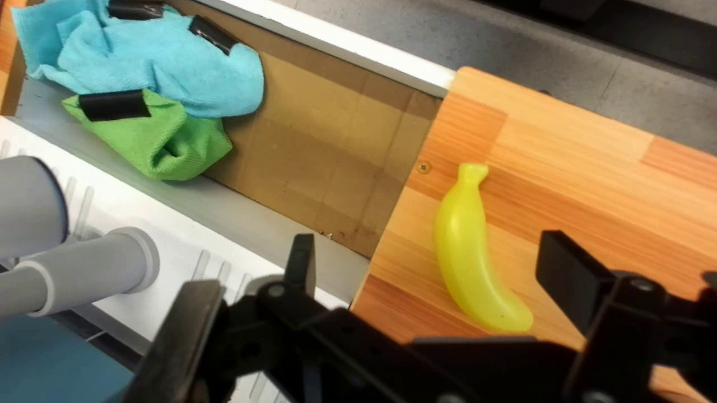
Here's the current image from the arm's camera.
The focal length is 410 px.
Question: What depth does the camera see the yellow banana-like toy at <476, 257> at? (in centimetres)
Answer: 21.9 cm

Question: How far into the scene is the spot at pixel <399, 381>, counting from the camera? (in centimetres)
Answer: 7.2 cm

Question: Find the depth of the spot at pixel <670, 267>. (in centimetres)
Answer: 21.6 cm

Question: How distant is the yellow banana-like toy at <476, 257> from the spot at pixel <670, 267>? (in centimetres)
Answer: 10.1 cm

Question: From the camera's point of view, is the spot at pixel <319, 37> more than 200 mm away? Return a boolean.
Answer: True

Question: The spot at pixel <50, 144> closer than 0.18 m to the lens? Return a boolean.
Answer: False

